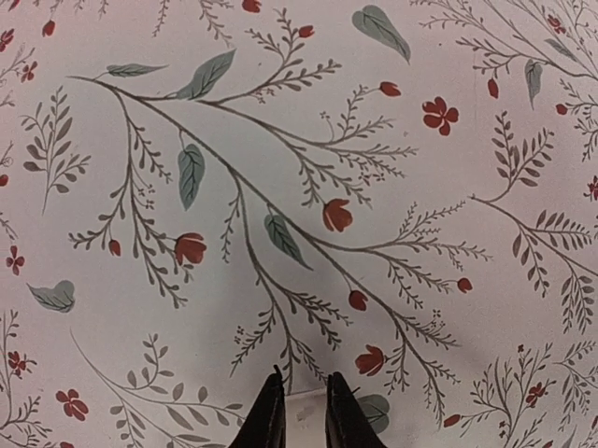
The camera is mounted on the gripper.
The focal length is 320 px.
What's the distance from my viewpoint to the spot at column 77, row 270? Reply in plain English.
In camera coordinates, the spot at column 77, row 270 has a depth of 104mm.
distance from the spot at column 388, row 191 to the spot at column 378, row 398? Reply in plain English.
Going straight from the spot at column 388, row 191 to the spot at column 378, row 398 covers 79mm.
How far away from the viewer does the spot at column 283, row 202 sit? Reply in plain English.
The camera is separated from the spot at column 283, row 202 by 110mm.
For this image, is the spot at column 388, row 191 less than 210mm away from the camera?
Yes.
What distance separates the spot at column 449, row 153 from the camera? Reply in plain English.
The camera is separated from the spot at column 449, row 153 by 116mm.
distance the spot at column 283, row 202 and the spot at column 51, row 222
Reply in plain English.
From the spot at column 283, row 202 to the spot at column 51, row 222 it is 97mm.
